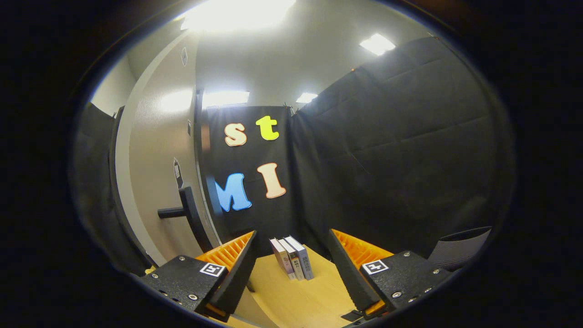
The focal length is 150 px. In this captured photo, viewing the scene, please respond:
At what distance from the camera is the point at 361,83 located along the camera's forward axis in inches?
24.46

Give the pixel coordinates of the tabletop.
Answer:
(314, 300)

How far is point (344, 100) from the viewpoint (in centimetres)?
74.3

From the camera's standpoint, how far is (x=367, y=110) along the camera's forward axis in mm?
635

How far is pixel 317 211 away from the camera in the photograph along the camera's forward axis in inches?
39.84

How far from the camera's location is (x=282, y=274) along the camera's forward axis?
0.520m

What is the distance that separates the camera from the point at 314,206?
1022mm

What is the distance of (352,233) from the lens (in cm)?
78.8

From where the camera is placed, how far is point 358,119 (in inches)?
27.19
